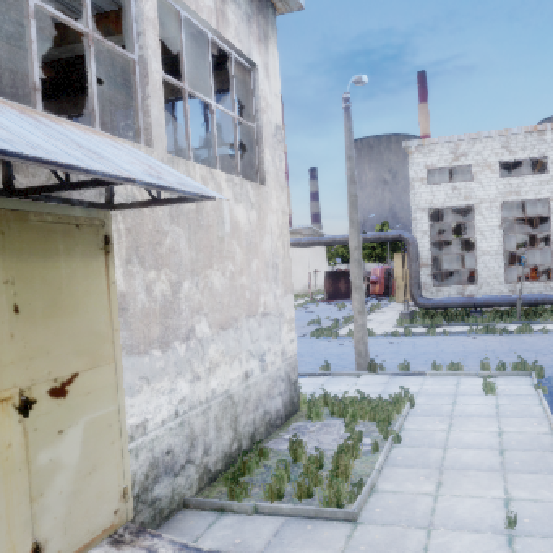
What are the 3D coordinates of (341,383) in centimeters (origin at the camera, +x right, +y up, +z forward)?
(200, -322, 1540)

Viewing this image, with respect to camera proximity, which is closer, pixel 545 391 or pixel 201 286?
pixel 201 286

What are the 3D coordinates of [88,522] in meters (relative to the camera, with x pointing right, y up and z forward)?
(-2.13, -2.85, 6.26)

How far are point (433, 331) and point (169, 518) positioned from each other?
18110 mm

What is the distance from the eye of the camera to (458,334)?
23219mm

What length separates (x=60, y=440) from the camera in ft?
19.6

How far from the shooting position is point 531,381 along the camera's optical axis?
13566mm

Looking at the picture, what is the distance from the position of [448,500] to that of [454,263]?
225ft

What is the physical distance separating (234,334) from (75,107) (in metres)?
8.73

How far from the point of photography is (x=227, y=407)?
373 inches

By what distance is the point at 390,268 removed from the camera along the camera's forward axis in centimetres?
5164

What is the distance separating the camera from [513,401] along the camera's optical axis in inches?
468

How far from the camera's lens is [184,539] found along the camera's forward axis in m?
7.08

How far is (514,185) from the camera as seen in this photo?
30.8 metres

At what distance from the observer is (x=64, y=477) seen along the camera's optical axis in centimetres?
598

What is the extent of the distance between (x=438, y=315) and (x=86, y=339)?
2684 cm

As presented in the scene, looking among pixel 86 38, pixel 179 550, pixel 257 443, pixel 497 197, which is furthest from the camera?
pixel 497 197

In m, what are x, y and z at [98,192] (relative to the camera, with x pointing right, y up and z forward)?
(-2.17, 1.04, 6.76)

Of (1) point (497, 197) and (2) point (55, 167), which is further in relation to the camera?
(1) point (497, 197)

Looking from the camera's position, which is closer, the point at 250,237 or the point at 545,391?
the point at 250,237

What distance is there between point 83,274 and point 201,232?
2.85 m

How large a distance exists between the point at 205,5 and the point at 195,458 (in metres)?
7.80

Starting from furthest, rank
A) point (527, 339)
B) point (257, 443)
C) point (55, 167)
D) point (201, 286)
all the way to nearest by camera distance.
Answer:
point (527, 339), point (257, 443), point (201, 286), point (55, 167)
